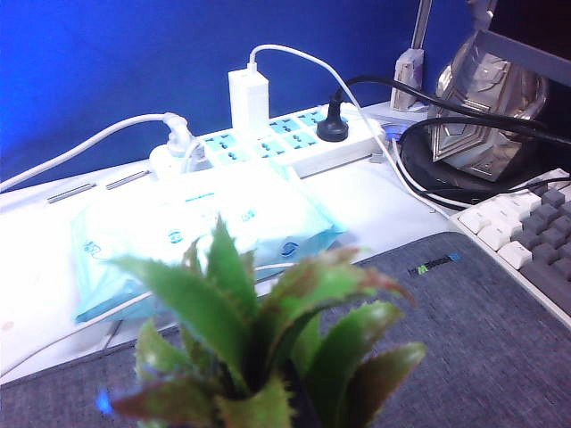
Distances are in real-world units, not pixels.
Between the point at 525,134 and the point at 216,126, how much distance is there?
0.346m

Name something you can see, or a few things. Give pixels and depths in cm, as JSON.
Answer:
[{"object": "power strip", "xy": [286, 147], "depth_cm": 46.6}]

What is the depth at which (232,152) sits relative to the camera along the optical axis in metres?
0.454

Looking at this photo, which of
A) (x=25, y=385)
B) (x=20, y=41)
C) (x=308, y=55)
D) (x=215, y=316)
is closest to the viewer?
(x=215, y=316)

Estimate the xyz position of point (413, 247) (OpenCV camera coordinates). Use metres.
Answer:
(0.108, 0.031, 0.357)

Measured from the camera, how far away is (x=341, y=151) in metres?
0.481

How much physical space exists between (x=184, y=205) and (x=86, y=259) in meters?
0.087

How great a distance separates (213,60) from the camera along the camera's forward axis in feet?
1.538

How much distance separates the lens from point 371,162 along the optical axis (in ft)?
1.651

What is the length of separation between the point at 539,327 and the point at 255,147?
31.8 cm

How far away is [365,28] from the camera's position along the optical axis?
1.784 feet

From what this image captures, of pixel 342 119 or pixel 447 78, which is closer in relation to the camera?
pixel 447 78

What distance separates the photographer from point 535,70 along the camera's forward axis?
0.301 metres

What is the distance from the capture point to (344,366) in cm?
9.8

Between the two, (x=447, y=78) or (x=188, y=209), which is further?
(x=447, y=78)

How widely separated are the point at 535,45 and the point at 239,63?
0.312 m

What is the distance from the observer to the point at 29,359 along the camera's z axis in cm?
30.0

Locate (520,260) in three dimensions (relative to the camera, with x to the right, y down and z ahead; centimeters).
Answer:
(19.0, 4.0, 33.8)
